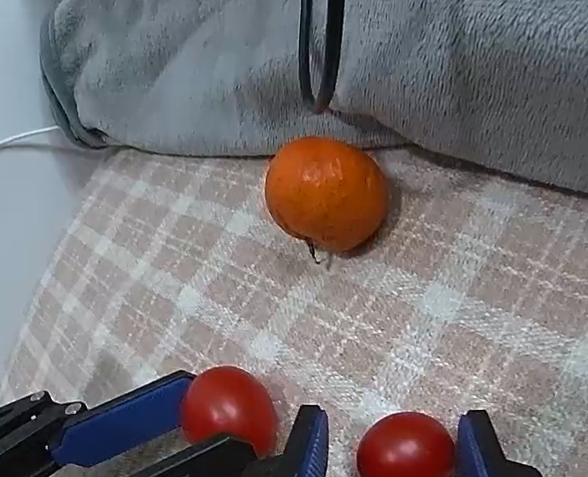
Query: I want to know how far the small red tomato located at x=406, y=459 is from the camera. Answer in a sentence.
Result: The depth of the small red tomato located at x=406, y=459 is 0.107 m.
Query: How far from the camera would you say the orange located at x=326, y=192 is? Answer in a sentence.
Result: From the viewpoint of this photo, the orange located at x=326, y=192 is 0.148 m away.
Query: which one is more distant point x=101, y=355 or point x=354, y=97
Answer in a sentence.
Result: Comparing point x=101, y=355 with point x=354, y=97, the object at greater depth is point x=101, y=355.
Query: I need to know: is point x=82, y=165 nearer the camera than point x=581, y=335 is? Write 1 for yes and 0 for no.
Result: 0
Query: How far off is point x=347, y=203 from whoever took this picture? Answer in a sentence.
Result: In camera coordinates, point x=347, y=203 has a depth of 0.149 m.
Query: Checking: how far is the small red tomato located at x=406, y=459 from point x=466, y=263? Reply in plain English.
Result: Straight-line distance, the small red tomato located at x=406, y=459 to point x=466, y=263: 0.063 m.
